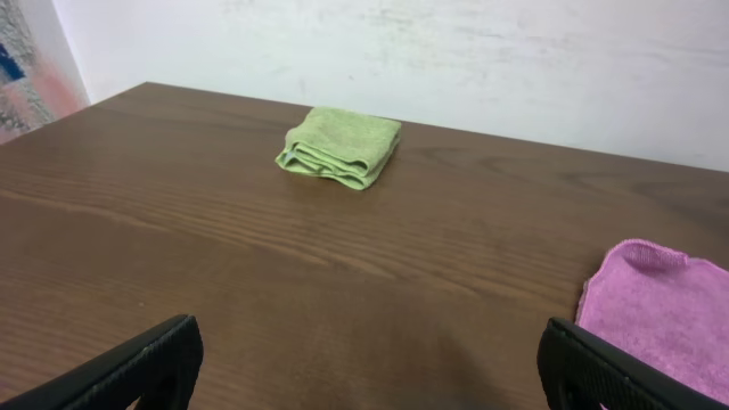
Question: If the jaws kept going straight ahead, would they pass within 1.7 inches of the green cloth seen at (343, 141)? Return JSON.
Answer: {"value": false}

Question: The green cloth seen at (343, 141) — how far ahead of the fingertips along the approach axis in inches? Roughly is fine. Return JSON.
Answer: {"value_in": 15}

